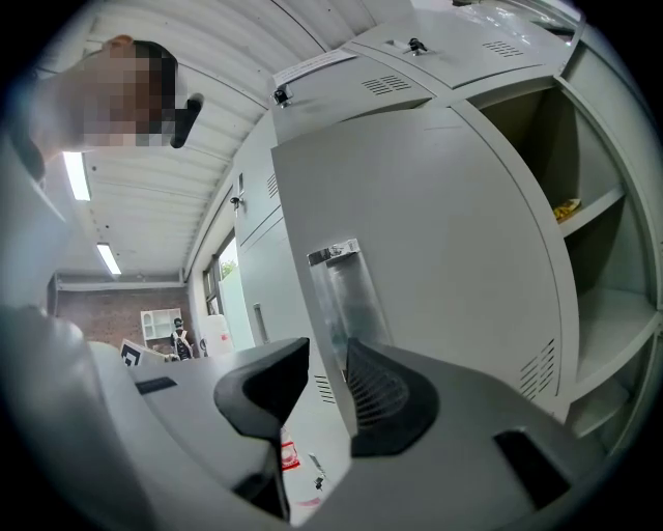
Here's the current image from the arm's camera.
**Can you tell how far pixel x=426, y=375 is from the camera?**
5 centimetres

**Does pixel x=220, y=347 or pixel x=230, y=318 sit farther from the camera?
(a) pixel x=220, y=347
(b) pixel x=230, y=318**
(b) pixel x=230, y=318

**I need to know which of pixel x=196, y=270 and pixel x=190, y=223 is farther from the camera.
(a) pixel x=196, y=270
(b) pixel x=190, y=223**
(a) pixel x=196, y=270

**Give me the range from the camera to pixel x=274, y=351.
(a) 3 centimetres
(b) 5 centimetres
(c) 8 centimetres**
(c) 8 centimetres

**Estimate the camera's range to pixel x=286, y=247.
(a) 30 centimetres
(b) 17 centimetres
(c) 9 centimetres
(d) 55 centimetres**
(a) 30 centimetres

